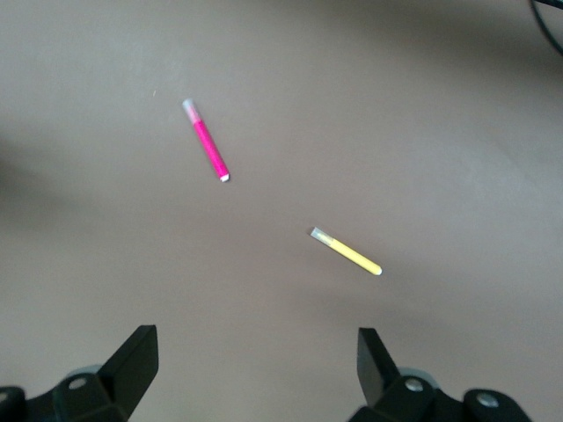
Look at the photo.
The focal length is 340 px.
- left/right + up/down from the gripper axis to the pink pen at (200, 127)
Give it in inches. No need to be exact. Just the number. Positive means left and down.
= (4, -6)
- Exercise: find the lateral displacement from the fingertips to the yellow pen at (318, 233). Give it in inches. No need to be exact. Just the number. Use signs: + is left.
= -3
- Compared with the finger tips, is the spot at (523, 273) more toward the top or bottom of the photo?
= top
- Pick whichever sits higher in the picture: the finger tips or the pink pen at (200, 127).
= the pink pen at (200, 127)
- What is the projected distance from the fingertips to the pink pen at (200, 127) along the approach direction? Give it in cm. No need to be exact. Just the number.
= 38
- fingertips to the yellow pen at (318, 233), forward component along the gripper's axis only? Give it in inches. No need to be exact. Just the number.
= 15
